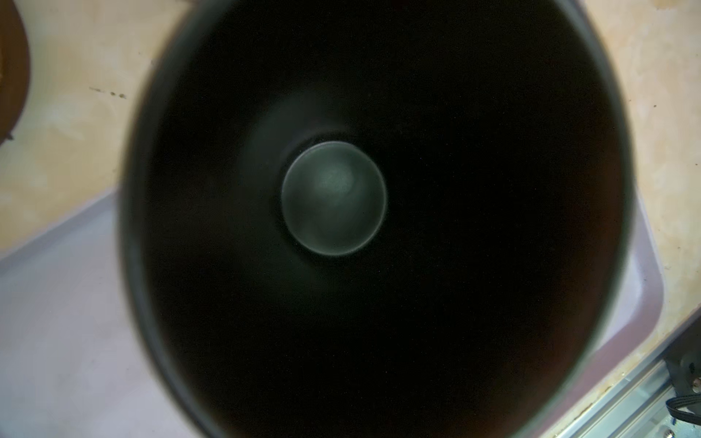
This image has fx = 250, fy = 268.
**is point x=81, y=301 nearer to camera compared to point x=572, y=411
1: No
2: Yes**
2

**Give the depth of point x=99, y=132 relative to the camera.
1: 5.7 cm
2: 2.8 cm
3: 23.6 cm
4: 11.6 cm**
4

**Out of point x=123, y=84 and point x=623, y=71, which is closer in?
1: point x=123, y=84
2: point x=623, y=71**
1

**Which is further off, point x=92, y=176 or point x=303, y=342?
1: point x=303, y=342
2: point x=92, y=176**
2

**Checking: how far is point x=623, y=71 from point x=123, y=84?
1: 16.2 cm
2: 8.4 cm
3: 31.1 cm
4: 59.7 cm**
3

